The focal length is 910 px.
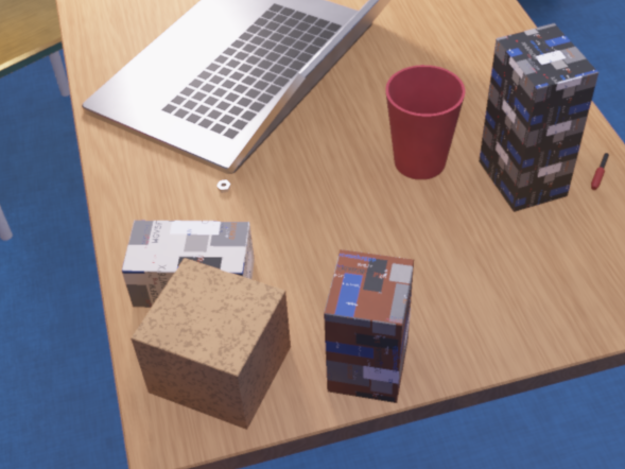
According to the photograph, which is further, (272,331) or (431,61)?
(431,61)

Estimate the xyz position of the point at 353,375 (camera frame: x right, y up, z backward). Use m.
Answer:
(0.039, -0.131, -0.845)

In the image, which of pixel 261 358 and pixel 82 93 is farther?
pixel 82 93

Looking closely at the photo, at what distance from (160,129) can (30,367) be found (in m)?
1.016

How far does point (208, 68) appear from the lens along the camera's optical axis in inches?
47.06

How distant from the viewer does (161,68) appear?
1.201 metres

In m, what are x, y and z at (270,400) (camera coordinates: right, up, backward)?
(-0.041, -0.160, -0.874)

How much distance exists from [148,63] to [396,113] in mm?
392

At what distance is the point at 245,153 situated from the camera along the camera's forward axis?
103.0 cm

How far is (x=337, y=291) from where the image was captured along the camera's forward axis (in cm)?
79.7

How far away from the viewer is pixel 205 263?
0.910 metres

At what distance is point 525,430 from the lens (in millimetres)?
1806

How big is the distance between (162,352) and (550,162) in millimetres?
464

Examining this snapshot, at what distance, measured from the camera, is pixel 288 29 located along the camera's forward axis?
1.246 m

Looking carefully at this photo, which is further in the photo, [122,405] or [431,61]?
[431,61]

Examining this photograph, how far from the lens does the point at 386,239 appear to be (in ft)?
3.296

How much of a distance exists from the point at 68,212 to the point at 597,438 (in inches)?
52.52
